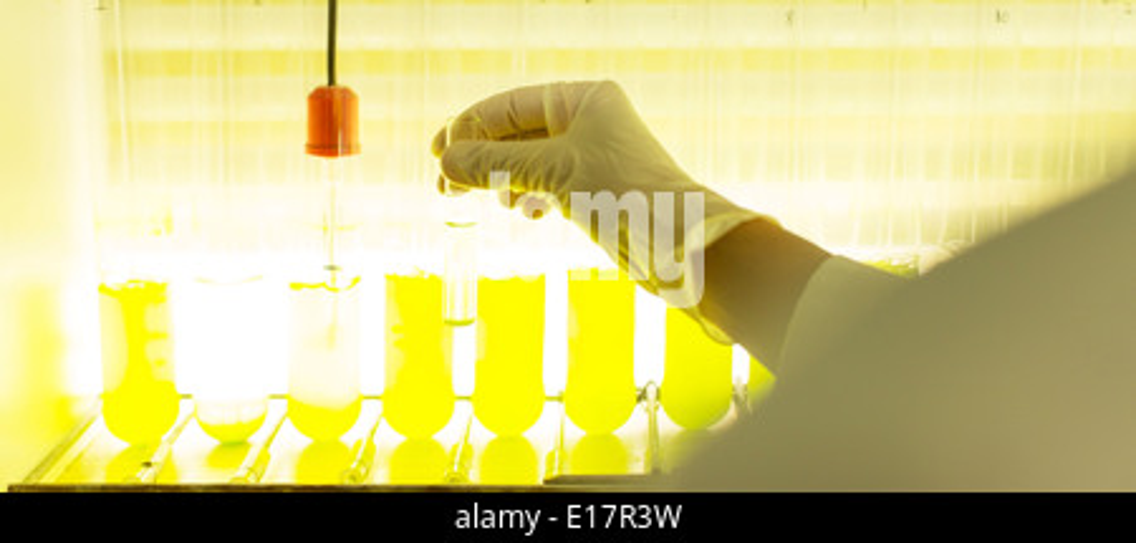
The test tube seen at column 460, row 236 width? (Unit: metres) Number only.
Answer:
0.02
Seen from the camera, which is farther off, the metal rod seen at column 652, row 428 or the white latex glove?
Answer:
metal rod
